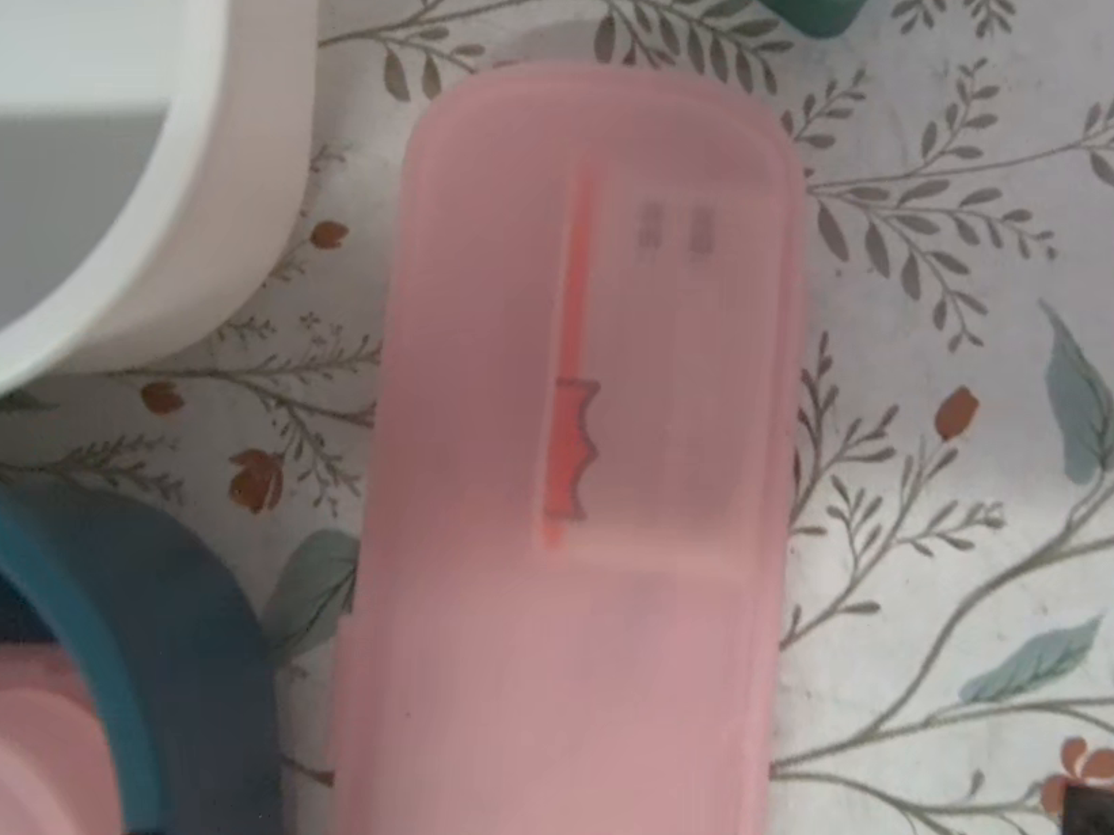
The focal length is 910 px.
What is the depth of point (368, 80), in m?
0.184
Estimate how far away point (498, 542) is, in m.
0.164
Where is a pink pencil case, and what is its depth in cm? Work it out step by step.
Pixel: (557, 655)
Edges: (346, 626), (775, 659)
Span in pixels = √((775 - 346)² + (659 - 626)²) = 430 px
Physical span ≈ 8.0 cm
Distance from the camera = focal length · physical span / span in pixels = 910 · 8.0 / 430 = 16.9 cm
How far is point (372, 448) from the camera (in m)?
0.172
